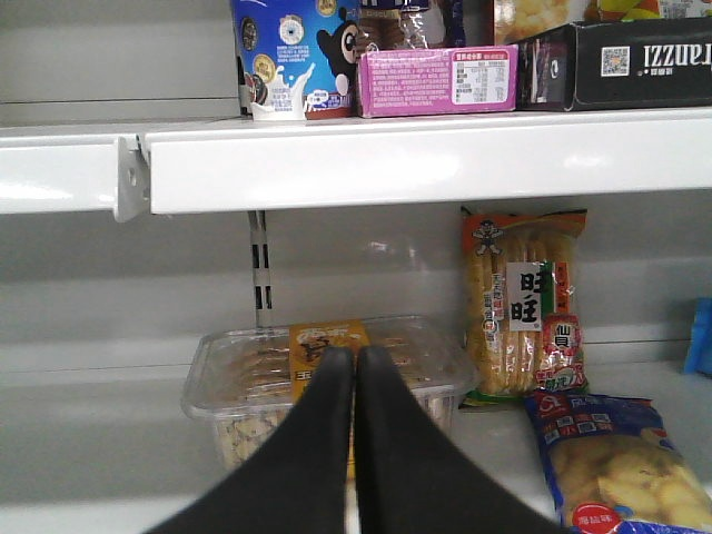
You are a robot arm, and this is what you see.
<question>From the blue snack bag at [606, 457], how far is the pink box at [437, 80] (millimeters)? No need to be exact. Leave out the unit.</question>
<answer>321</answer>
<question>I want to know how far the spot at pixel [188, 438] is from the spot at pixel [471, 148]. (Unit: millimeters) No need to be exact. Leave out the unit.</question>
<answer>442</answer>
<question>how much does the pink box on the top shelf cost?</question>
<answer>Can't tell, there's no price visible for it in the photo.</answer>
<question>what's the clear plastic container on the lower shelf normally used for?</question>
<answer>Holding and displaying food</answer>
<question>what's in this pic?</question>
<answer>White store-style shelves with packaged snacks and boxes on them, and a dark gripper reaching in from the bottom.</answer>
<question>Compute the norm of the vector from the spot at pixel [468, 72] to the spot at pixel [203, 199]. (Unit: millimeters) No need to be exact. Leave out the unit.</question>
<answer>171</answer>
